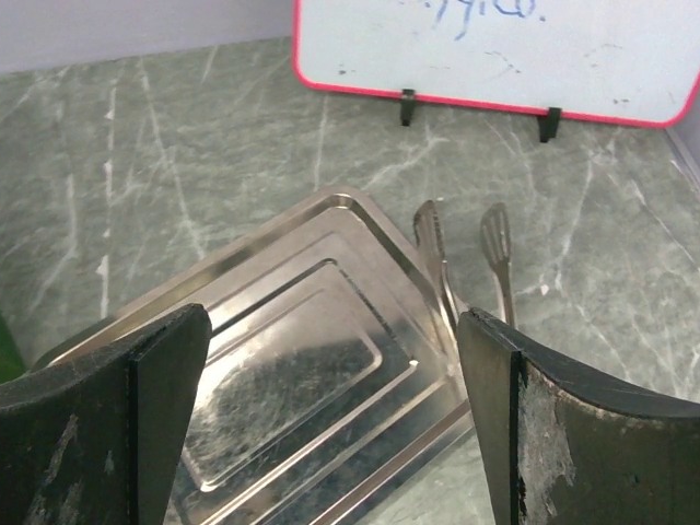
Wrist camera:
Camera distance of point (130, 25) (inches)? around 21.6 in
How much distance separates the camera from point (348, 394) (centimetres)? around 39.9 cm
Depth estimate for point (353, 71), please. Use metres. around 0.497 m
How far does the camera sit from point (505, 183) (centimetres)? around 49.3 cm
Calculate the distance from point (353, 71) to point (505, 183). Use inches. around 7.8 in
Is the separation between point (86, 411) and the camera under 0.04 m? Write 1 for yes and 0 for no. 0
